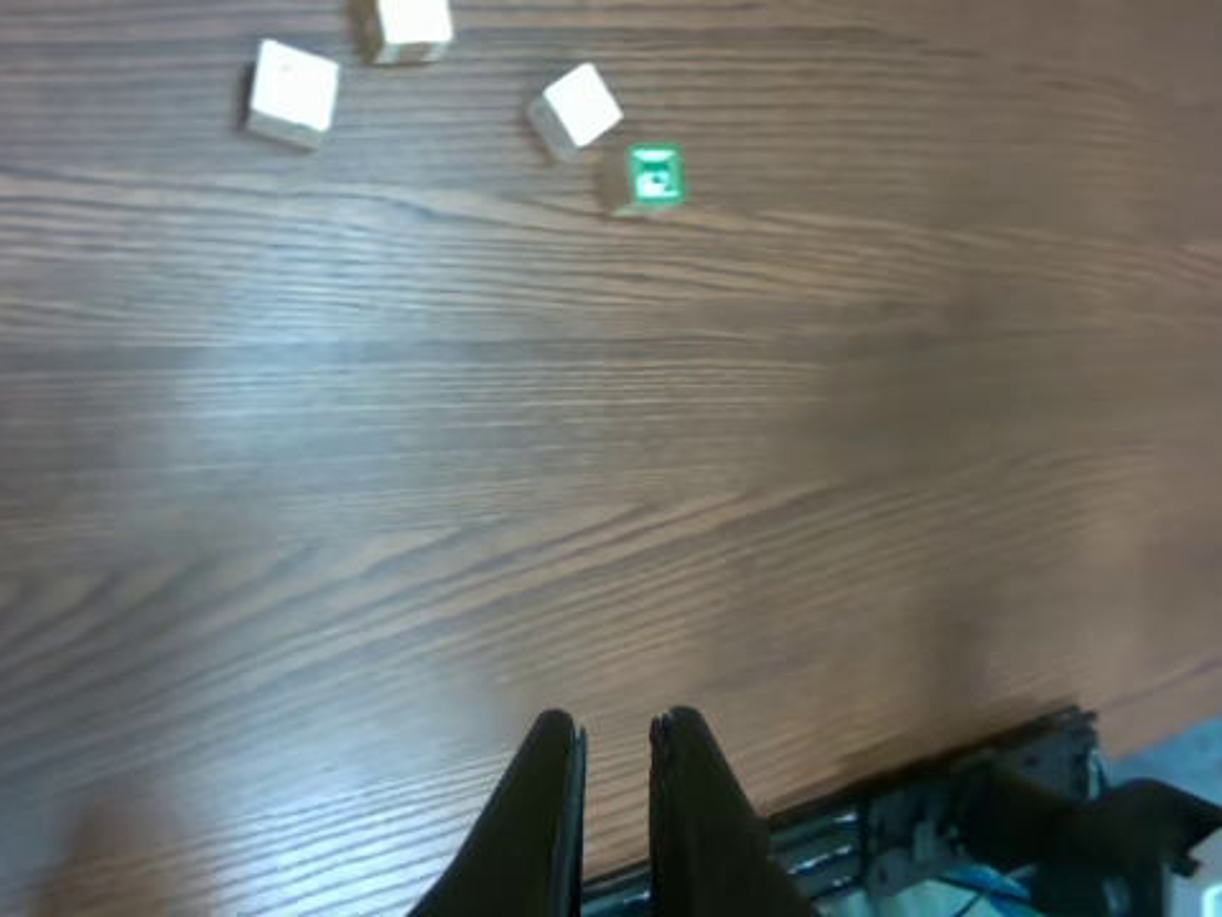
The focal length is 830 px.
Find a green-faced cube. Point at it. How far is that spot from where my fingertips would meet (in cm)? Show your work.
Where the fingertips would meet: pixel (597, 753), depth ~ 9.5 cm
Green-faced cube: pixel (645, 182), depth ~ 41.5 cm
Forward = object depth - fingertip depth = 41.5 - 9.5 = 32.0 cm
Right of the fingertips ~ 2.1 cm
Down from the fingertips ~ -17.4 cm
Straight-line distance = sqrt(forward**2 + right**2 + down**2) = sqrt(32.0**2 + 2.1**2 + (-17.4)**2) = 36.5 cm
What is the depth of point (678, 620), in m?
0.475
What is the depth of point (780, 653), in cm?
51.1
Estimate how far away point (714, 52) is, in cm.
46.5
